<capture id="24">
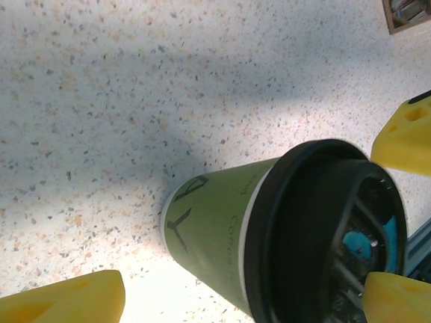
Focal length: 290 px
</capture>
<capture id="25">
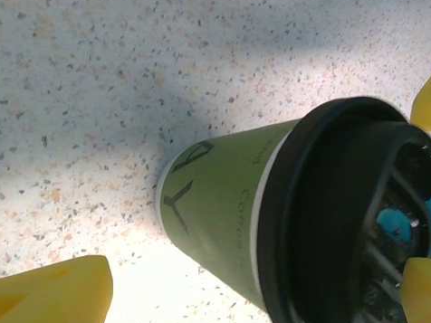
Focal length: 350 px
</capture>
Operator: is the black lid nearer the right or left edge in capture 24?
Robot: right
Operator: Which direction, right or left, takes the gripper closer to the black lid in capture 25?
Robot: right
